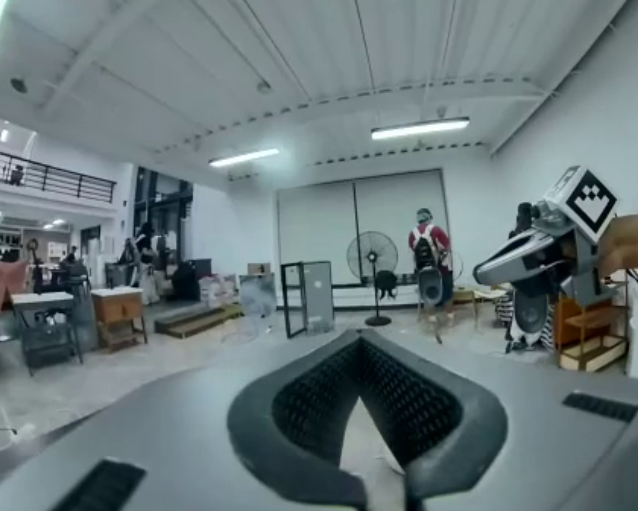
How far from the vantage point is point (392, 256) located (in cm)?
349.0

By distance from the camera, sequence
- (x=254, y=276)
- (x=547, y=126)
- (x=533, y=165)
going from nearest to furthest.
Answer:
(x=547, y=126) → (x=533, y=165) → (x=254, y=276)

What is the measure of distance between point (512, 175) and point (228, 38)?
4.271m

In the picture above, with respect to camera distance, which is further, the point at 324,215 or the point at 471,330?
the point at 324,215

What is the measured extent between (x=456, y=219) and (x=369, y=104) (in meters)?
2.703

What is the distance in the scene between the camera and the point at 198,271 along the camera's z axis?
4.694m

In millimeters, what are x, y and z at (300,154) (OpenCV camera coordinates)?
(-375, -1771, 3818)

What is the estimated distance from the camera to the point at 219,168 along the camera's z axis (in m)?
4.272

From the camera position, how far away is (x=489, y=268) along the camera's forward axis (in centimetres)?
23.7

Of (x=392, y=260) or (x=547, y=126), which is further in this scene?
(x=392, y=260)

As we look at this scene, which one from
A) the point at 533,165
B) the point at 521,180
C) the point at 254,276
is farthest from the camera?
the point at 254,276

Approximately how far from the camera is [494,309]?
307.5 centimetres

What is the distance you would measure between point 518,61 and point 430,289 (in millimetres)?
2922

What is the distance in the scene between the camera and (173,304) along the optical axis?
4.273m

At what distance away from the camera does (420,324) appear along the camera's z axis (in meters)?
3.159

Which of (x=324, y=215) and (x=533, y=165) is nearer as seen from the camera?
(x=533, y=165)

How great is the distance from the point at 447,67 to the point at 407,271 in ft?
11.216

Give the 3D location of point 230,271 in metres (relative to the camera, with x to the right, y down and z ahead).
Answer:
(-2.014, 0.390, 5.211)

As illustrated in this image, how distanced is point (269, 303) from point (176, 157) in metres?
3.089

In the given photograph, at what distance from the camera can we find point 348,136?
3.166 meters

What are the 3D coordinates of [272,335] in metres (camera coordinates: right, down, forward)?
(-0.695, 1.186, 3.422)

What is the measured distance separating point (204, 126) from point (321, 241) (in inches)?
114.85

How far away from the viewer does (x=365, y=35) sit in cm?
131.2
